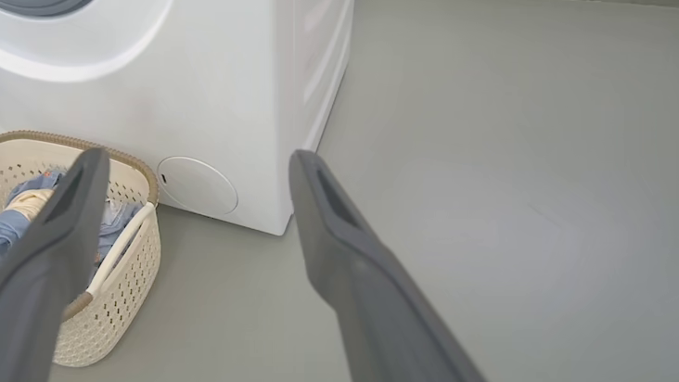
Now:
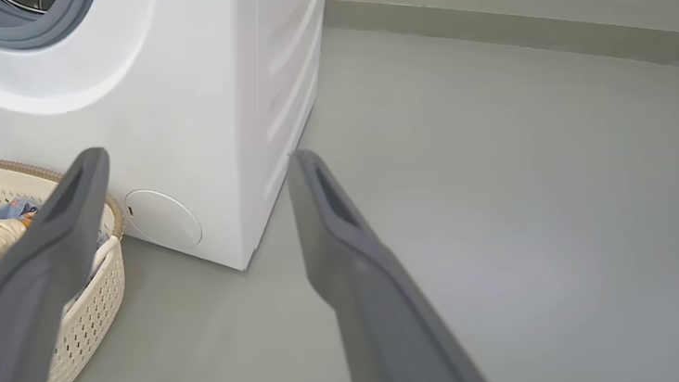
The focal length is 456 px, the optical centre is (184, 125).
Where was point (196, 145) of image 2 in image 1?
[231, 106]
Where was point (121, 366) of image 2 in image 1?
[161, 332]
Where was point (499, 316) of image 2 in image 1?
[551, 277]
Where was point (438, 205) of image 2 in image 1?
[482, 165]
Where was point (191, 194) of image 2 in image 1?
[226, 158]
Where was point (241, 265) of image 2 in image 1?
[278, 230]
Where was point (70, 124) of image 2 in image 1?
[99, 92]
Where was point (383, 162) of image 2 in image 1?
[422, 123]
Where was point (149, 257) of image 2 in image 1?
[185, 223]
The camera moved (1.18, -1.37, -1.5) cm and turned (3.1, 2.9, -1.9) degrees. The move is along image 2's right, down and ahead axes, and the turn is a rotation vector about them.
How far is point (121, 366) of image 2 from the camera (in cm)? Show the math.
In image 1: (161, 332)
Lens distortion: small
Without the rotation = (161, 332) rotated by (-3.1, -2.9, 1.9) degrees = (129, 362)
Disparity in x = 129 − 121 = 8 px, too small to triangulate
Estimated depth ≈ 52.9 cm
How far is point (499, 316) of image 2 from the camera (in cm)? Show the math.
In image 1: (551, 277)
Lens distortion: too large to triangulate
Estimated depth ≈ 53.0 cm
